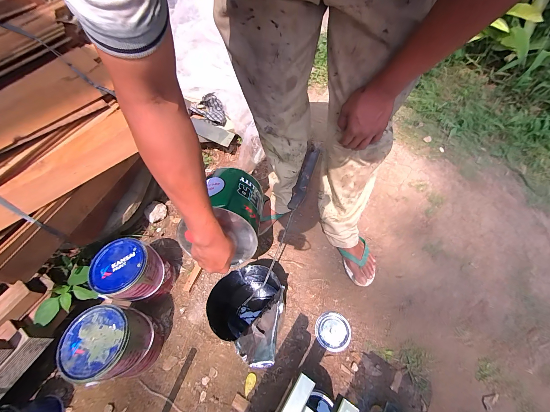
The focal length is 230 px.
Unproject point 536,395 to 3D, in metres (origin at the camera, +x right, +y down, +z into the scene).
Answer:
(0.690, 0.500, 0.618)

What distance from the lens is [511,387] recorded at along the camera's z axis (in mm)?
630

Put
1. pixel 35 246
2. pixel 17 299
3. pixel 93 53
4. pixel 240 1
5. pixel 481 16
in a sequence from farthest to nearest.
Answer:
pixel 93 53 > pixel 17 299 > pixel 35 246 > pixel 240 1 > pixel 481 16

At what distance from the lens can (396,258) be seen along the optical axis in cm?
82.5

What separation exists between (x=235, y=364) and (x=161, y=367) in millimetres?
220

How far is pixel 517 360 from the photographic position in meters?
0.652

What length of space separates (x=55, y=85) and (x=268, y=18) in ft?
2.069

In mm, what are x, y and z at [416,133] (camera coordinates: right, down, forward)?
(675, -347, 1118)

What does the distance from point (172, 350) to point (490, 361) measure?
0.921 metres

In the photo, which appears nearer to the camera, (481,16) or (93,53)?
(481,16)

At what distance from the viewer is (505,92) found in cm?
115.2

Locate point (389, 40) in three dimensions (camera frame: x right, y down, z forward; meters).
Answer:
(0.197, -0.286, 0.404)

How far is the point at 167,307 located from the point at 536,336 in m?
1.120

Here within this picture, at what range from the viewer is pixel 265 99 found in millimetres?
550

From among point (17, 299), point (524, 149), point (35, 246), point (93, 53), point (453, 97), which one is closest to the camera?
point (35, 246)

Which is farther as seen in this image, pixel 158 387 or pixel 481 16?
pixel 158 387

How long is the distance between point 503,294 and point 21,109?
1.473 metres

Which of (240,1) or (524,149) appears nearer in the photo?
(240,1)

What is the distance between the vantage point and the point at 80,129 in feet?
2.214

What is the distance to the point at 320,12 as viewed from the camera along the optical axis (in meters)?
0.471

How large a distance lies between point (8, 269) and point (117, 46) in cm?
59.6

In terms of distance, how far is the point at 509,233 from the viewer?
2.750 feet

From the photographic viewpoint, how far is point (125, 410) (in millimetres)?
654
